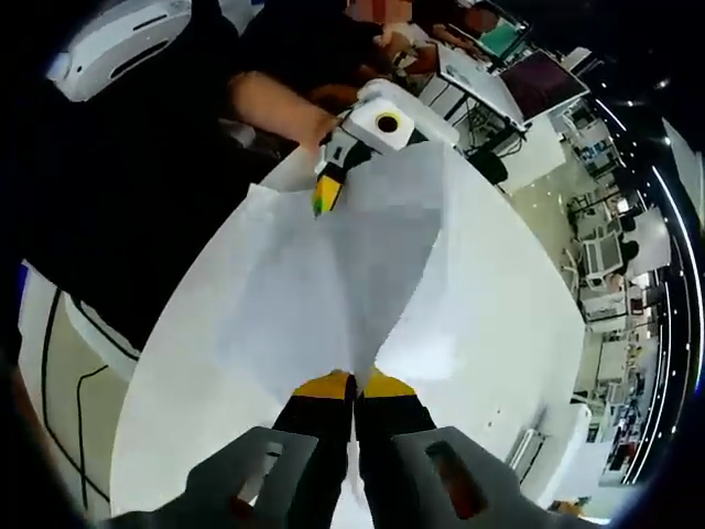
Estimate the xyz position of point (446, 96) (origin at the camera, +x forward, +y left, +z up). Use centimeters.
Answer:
(126.3, -69.1, 127.0)

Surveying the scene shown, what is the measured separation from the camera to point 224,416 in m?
0.219

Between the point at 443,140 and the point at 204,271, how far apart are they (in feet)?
1.800

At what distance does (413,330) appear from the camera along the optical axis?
330mm

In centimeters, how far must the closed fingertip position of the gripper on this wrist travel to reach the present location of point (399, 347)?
20.5

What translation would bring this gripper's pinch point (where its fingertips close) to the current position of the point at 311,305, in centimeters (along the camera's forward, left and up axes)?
(16.4, 6.5, 0.7)

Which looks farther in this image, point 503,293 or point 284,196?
point 503,293

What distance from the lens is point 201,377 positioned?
0.223m

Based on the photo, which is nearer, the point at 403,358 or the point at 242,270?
the point at 242,270

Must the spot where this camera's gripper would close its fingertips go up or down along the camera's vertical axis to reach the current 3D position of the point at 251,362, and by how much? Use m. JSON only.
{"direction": "down", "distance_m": 0.060}

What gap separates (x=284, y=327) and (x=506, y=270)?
1.497 feet

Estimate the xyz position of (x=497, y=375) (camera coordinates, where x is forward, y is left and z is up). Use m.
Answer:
(0.366, -0.291, -0.216)

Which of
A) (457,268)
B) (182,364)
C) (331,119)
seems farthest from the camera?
(457,268)

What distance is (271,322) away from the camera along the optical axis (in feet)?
0.887

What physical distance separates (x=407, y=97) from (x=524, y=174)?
171.1cm

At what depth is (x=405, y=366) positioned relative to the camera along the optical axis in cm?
31.3

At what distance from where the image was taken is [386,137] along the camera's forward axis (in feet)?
0.740

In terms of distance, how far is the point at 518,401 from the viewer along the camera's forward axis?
37.4 cm

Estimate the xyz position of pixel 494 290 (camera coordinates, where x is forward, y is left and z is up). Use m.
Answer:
(0.405, -0.284, -0.044)

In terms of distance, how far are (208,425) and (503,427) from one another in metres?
0.569

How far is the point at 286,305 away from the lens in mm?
281

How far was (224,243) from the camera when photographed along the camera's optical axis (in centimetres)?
27.1

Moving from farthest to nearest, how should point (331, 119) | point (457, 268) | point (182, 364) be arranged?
point (457, 268) > point (331, 119) > point (182, 364)

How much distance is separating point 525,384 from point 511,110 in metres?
0.688

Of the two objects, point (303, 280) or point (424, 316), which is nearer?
point (303, 280)

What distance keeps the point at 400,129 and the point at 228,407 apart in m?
0.390

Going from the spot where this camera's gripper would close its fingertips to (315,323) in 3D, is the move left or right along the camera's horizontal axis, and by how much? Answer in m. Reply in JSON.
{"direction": "left", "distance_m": 0.059}
